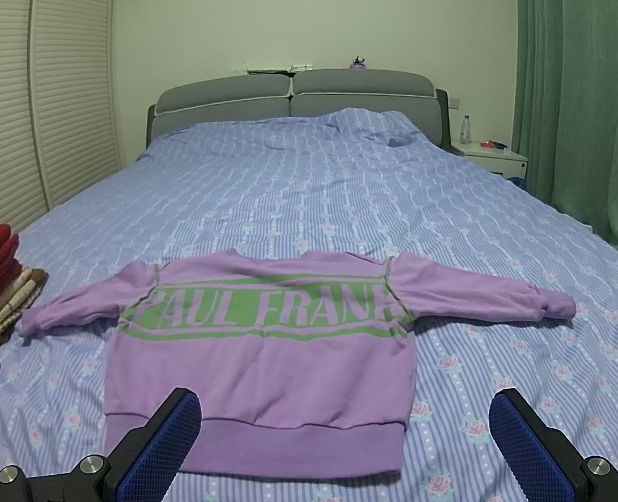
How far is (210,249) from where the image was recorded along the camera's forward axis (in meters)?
0.61

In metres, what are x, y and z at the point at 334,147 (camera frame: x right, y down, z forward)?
(0.092, -0.406, 1.328)

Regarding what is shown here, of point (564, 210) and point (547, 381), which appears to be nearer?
point (547, 381)

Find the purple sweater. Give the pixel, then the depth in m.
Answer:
(260, 349), 0.394 m

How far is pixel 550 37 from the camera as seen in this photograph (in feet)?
4.62

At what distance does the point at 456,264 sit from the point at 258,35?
2215 mm

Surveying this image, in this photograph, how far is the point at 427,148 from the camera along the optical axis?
55.37 inches

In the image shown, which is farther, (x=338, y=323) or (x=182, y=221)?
(x=182, y=221)

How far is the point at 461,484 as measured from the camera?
24.2 centimetres

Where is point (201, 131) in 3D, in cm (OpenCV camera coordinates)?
(-59.8, -66.5, 179.3)

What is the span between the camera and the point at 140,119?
2.32 metres

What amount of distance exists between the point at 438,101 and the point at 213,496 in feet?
7.38

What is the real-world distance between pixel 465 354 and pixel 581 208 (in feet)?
5.52

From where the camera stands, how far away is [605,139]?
3.778ft

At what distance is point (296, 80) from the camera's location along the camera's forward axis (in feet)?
6.59

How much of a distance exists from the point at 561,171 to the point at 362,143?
1.22m

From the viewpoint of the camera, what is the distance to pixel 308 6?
1.95m

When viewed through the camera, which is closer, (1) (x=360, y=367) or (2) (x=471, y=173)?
(1) (x=360, y=367)
